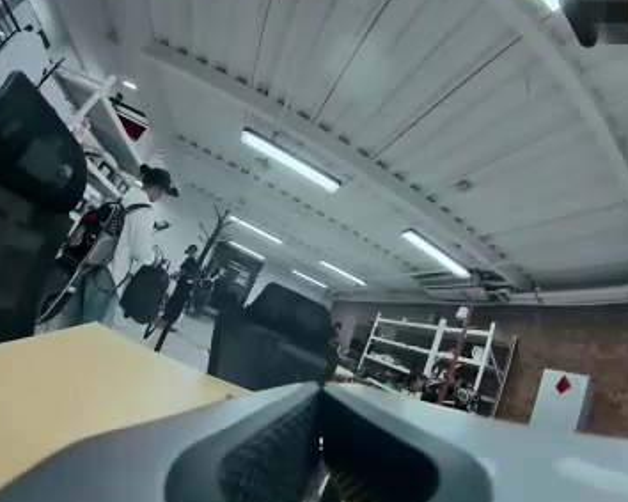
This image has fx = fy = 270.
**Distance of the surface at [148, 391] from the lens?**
383 mm

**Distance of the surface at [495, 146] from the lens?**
1365 mm

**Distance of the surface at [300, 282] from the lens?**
3883 mm

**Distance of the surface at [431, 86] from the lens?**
1233 mm

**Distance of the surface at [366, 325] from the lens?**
3845 mm

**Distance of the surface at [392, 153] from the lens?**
1835 mm

